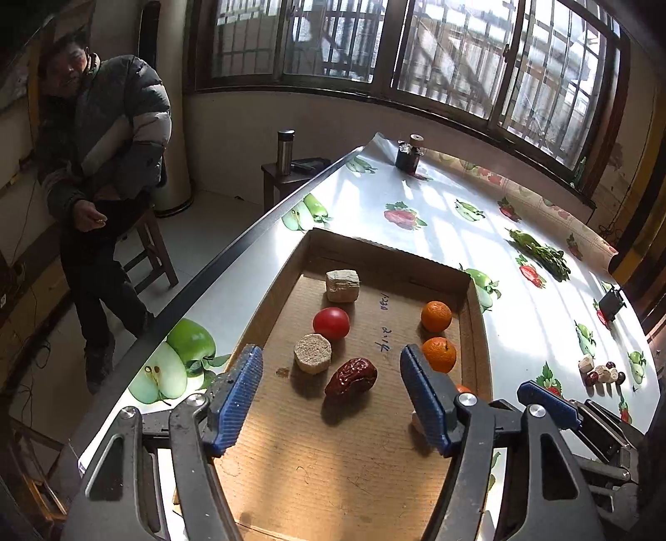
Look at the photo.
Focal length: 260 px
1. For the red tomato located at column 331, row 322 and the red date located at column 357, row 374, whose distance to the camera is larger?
red tomato
